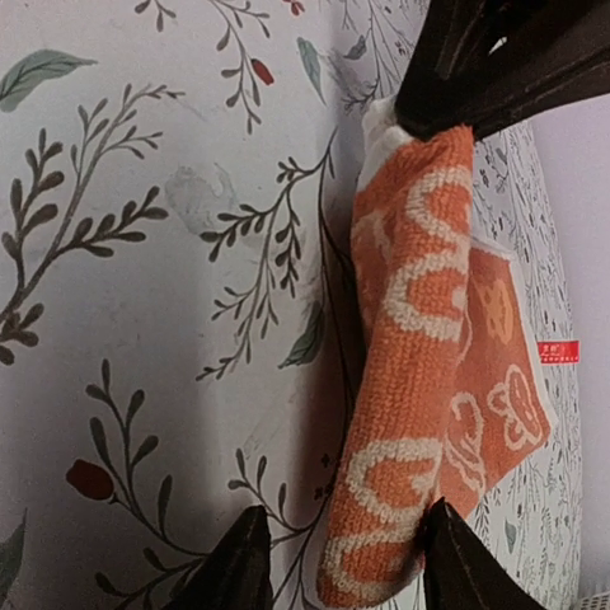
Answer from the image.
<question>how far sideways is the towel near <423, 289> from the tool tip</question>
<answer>1.5 centimetres right, approximately.</answer>
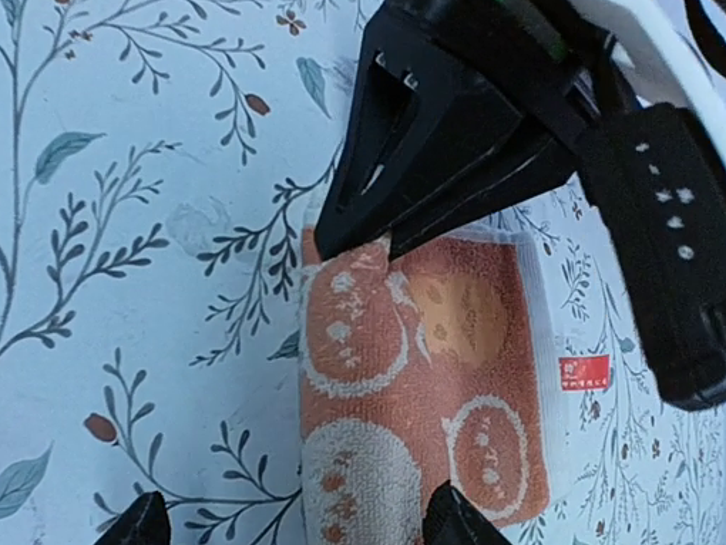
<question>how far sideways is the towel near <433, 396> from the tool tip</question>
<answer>4.3 centimetres right, approximately.</answer>
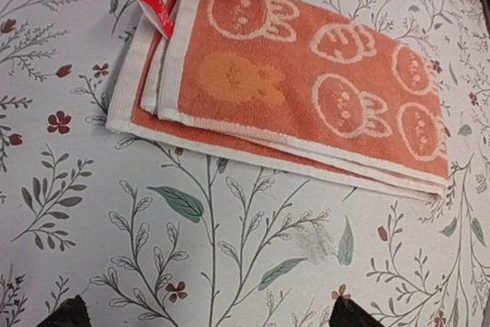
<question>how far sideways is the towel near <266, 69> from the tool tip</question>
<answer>3.8 centimetres right, approximately.</answer>
